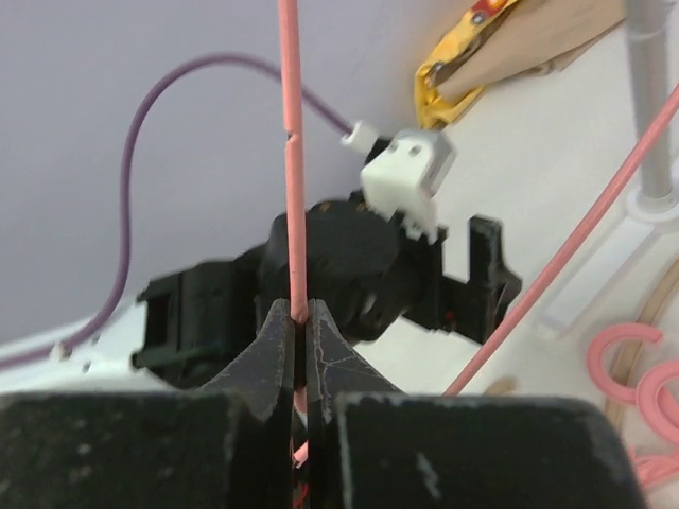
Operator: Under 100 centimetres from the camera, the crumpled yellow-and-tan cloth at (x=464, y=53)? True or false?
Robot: True
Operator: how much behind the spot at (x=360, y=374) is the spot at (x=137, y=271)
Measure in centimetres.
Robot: 60.1 centimetres
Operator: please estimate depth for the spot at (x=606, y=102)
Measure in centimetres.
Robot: 61.4 centimetres
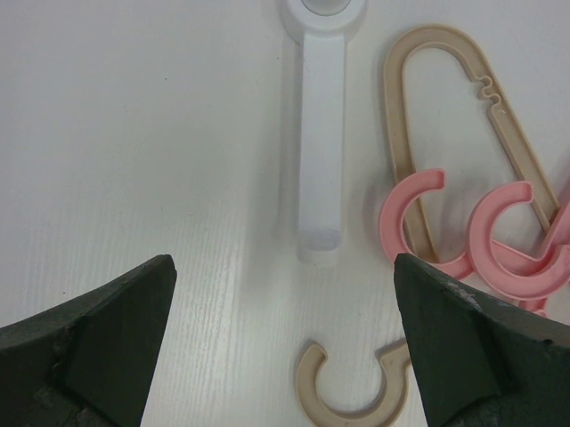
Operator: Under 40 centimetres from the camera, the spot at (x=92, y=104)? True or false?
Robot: True
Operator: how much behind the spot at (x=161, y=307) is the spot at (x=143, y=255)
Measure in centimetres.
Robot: 14.5 centimetres
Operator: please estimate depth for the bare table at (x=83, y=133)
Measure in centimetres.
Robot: 28.5 centimetres
